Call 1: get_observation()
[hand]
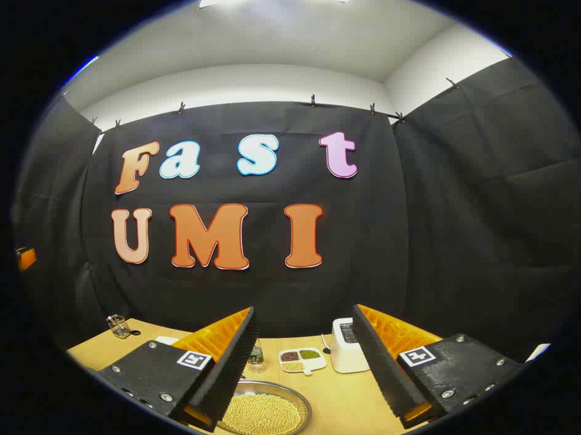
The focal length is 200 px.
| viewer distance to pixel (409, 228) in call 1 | 868 millimeters. |
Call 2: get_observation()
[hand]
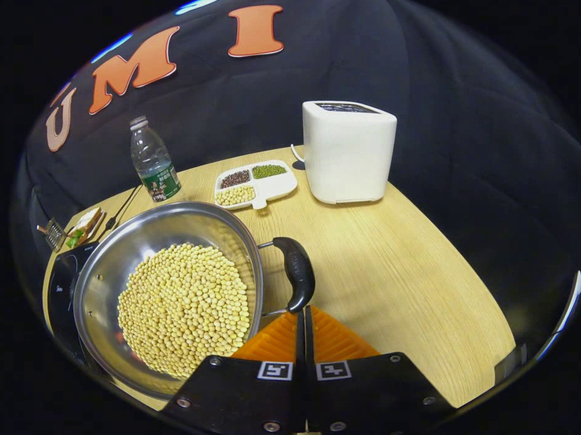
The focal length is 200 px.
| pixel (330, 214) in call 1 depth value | 875 millimeters. |
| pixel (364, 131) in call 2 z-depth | 207 millimeters. |
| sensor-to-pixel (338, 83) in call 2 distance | 487 millimeters. |
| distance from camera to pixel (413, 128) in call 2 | 519 millimeters. |
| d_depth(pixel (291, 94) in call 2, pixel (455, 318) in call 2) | 372 millimeters. |
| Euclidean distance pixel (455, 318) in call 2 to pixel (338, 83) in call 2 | 714 millimeters. |
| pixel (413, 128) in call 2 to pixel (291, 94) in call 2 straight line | 423 millimeters. |
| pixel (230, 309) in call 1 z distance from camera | 762 millimeters. |
